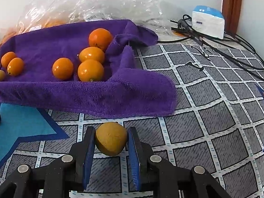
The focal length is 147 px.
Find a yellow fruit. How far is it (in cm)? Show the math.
Location: (111, 138)
Endpoints: (109, 156), (112, 121)
Size in pixels = sqrt((112 - 109)^2 + (156 - 121)^2) = 35 px
Real size ≈ 2.8 cm
Depth = focal length * real size / size in pixels = 147 * 2.8 / 35 = 11.8 cm
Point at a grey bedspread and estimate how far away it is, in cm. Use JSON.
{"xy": [215, 122], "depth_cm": 12.5}
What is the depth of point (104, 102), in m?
0.15
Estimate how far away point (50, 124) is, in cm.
15.6
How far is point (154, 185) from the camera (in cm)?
6.3
